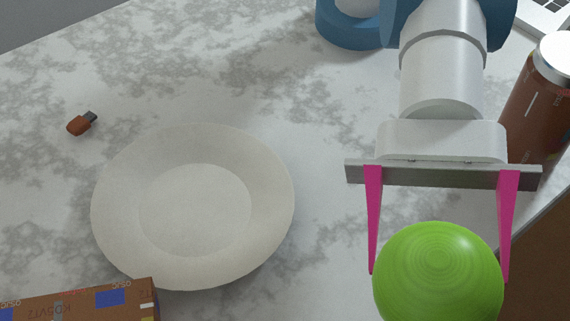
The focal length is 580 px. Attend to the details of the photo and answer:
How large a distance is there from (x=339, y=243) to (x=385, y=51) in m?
0.281

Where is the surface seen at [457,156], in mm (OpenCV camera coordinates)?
(107, -2, 363)

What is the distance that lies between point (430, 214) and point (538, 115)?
13.5 centimetres

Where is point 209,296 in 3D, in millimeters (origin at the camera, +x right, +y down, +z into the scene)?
(-66, 119, 510)

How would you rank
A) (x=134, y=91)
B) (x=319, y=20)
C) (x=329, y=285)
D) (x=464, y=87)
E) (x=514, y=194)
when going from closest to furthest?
(x=514, y=194) < (x=464, y=87) < (x=329, y=285) < (x=134, y=91) < (x=319, y=20)

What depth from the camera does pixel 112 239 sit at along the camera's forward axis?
52.3 cm

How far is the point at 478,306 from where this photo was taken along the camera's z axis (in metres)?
0.294

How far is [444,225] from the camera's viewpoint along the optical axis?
0.319 m

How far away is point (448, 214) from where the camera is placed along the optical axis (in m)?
0.571

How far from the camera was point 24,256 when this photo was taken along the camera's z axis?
52.8cm

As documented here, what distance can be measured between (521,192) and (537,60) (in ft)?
0.459

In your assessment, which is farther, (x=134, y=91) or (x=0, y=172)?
(x=134, y=91)

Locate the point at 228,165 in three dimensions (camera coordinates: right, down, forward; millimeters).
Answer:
(-57, 5, 592)

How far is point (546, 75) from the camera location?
51.7 centimetres

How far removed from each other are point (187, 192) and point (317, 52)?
0.253 meters

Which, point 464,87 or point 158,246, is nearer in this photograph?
point 464,87

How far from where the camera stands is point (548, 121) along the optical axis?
0.541 m

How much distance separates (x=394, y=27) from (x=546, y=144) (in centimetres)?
22.6

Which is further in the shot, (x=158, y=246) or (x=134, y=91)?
(x=134, y=91)

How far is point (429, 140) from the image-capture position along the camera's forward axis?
1.225 feet

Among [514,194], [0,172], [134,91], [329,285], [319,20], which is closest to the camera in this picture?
[514,194]

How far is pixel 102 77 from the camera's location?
2.210 ft

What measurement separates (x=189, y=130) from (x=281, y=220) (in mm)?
143
